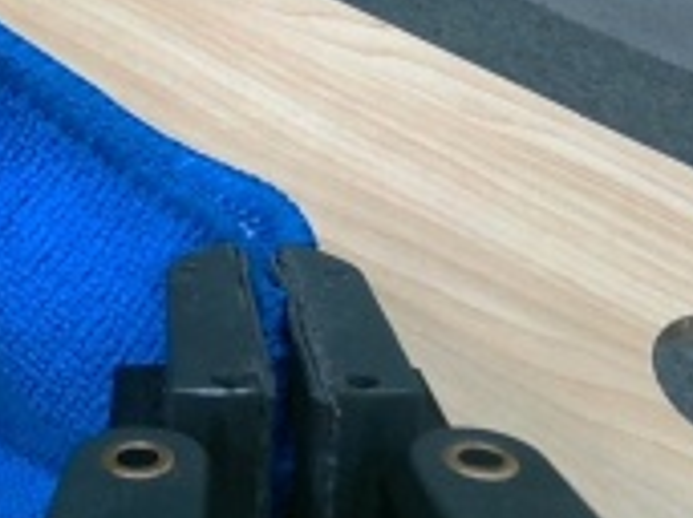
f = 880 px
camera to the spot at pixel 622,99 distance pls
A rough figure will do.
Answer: roughly 1.31 metres
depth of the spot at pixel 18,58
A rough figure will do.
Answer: roughly 0.11 metres
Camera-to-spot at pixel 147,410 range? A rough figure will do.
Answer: roughly 0.08 metres
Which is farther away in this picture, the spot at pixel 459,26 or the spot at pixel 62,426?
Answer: the spot at pixel 459,26
